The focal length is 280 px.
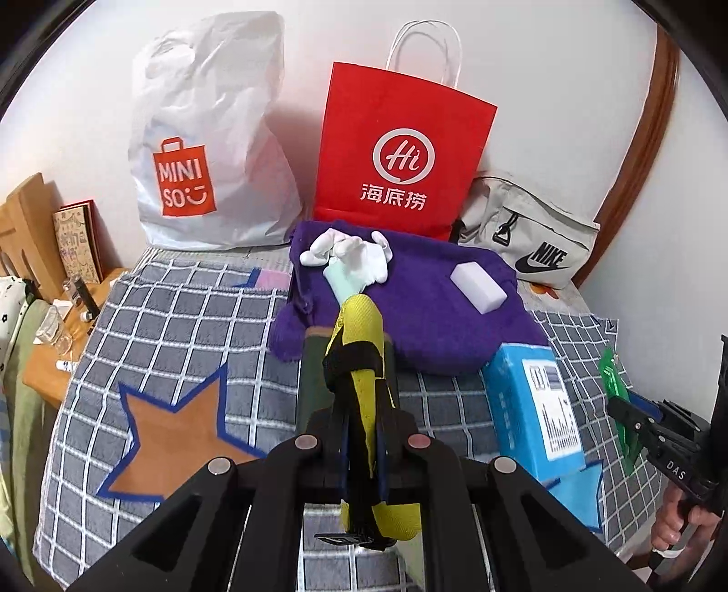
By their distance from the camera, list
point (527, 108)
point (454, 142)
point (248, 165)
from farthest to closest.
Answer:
point (527, 108)
point (454, 142)
point (248, 165)

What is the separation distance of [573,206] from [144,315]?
2.886ft

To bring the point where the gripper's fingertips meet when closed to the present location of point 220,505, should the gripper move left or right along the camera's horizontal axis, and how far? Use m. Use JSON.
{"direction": "left", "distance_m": 0.033}

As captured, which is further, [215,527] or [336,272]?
[336,272]

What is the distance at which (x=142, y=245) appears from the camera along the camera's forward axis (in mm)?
510

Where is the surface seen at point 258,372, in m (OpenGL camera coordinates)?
(-0.099, -0.054, -0.258)

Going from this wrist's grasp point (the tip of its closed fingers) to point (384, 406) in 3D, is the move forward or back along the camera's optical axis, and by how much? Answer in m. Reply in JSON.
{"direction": "back", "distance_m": 0.037}

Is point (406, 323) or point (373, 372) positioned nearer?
point (373, 372)

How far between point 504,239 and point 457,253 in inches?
3.70

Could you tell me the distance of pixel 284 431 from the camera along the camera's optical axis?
22.9 centimetres

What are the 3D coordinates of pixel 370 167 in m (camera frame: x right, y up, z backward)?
(0.015, 0.205, -0.347)

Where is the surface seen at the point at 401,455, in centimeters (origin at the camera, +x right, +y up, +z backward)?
(1.2, -3.9, -7.1)

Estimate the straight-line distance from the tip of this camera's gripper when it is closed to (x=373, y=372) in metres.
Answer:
0.028

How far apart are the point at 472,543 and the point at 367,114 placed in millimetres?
393

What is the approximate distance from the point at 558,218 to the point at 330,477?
559mm

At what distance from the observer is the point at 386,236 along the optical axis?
41.0 cm

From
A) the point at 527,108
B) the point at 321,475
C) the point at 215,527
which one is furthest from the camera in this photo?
the point at 527,108

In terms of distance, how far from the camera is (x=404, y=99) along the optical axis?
0.273 m

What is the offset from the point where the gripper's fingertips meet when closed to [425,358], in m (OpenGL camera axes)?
(0.068, -0.008, -0.152)

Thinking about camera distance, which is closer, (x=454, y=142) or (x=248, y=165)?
(x=248, y=165)

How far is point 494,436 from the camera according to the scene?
265mm

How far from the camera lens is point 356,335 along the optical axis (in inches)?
4.54

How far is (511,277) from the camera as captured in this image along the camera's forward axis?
0.410 meters

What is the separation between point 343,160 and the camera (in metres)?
0.341

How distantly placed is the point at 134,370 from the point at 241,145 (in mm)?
265

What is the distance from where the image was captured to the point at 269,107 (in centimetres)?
23.0

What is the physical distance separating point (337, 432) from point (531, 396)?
245 millimetres
